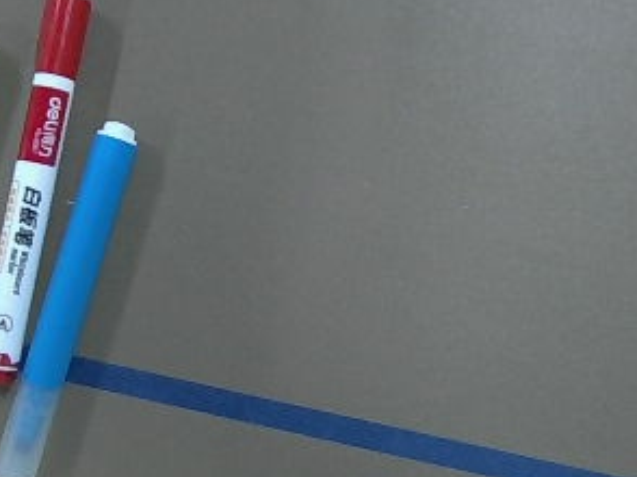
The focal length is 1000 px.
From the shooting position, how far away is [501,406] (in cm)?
36.2

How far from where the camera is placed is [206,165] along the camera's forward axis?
37.2cm

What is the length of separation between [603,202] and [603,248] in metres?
0.017

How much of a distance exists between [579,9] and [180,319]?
187 millimetres

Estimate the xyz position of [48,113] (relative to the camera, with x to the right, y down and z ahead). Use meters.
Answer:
(-0.098, -0.045, 0.361)

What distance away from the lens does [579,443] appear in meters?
0.360

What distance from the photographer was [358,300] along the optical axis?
36.6 centimetres

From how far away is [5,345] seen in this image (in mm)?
355

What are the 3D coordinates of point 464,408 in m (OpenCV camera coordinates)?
(0.053, 0.062, 0.362)

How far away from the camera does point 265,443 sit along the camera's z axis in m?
0.363

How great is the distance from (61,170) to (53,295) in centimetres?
4.9

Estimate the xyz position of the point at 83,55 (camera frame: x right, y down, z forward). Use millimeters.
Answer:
(-89, -69, 376)

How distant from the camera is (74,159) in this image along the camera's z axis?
0.374 meters

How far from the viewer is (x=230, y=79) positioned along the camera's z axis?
374mm

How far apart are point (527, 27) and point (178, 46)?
0.427 ft

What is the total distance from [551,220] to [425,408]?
0.271ft

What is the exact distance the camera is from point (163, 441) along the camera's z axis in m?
0.364
